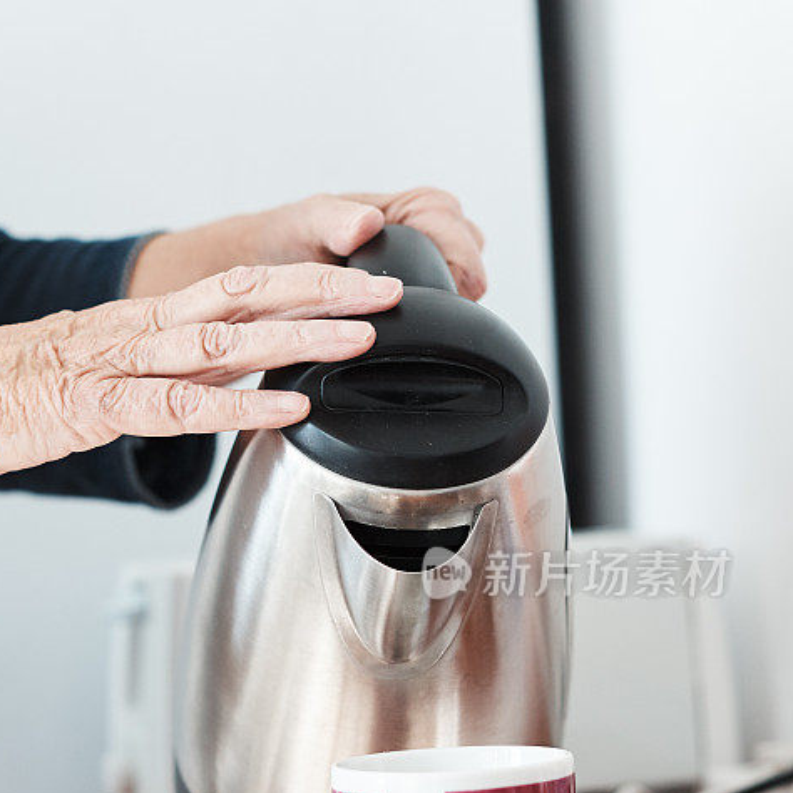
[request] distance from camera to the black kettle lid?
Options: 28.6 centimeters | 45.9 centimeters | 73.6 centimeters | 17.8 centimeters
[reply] 73.6 centimeters
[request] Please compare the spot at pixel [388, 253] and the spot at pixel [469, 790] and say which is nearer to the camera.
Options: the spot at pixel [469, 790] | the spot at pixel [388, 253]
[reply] the spot at pixel [469, 790]
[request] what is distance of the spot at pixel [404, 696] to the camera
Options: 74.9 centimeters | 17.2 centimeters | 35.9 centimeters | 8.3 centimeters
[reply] 74.9 centimeters
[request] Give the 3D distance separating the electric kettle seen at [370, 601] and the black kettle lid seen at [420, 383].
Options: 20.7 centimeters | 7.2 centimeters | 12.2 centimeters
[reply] 7.2 centimeters
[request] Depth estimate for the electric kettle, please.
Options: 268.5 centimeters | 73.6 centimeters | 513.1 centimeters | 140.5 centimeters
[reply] 73.6 centimeters
